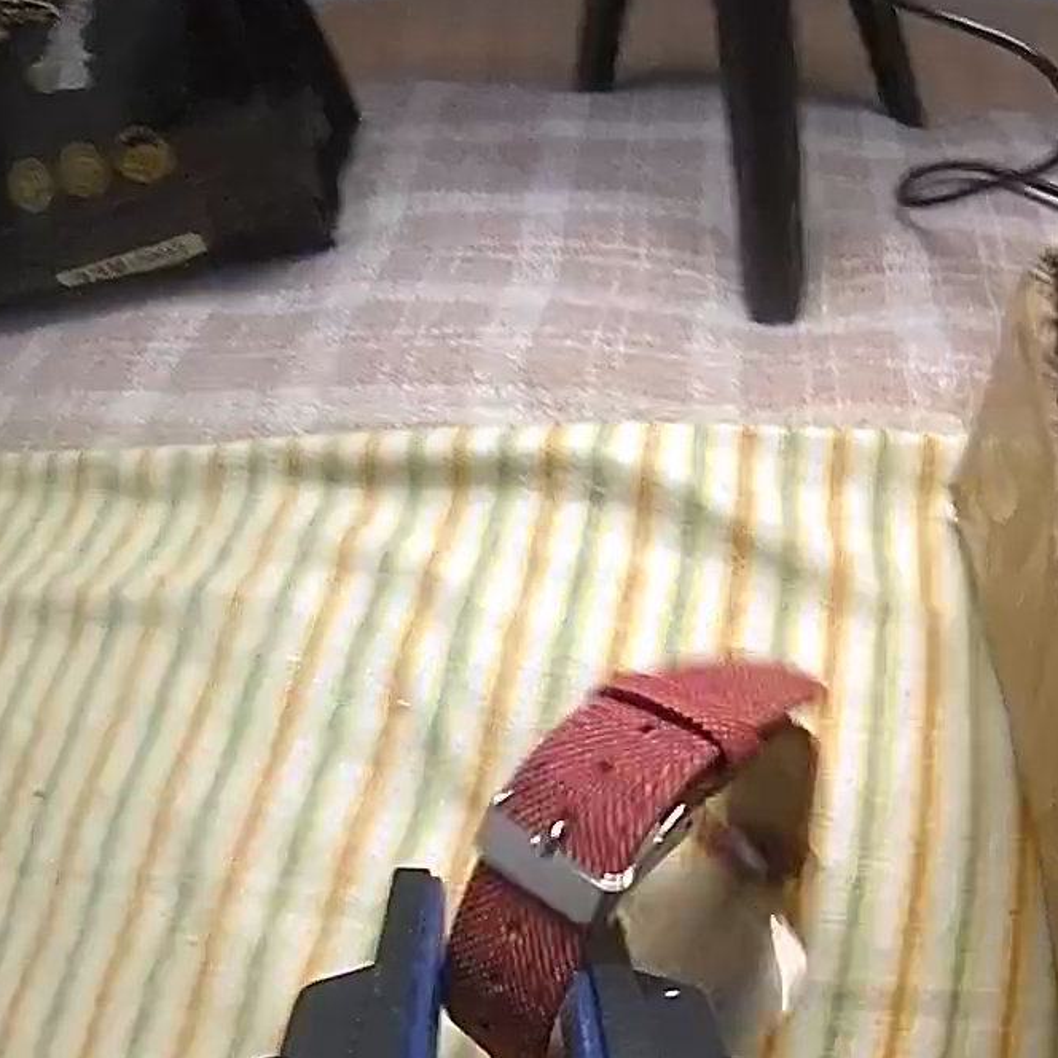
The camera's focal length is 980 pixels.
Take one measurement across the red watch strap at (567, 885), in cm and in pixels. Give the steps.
Real size: about 5.4 cm
Endpoints: (470, 1033), (716, 661)
Size in the image = sqrt((716 - 470)^2 + (1033 - 661)^2) = 446 px
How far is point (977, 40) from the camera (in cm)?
27.3
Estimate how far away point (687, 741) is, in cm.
10.9
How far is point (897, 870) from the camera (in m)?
0.143
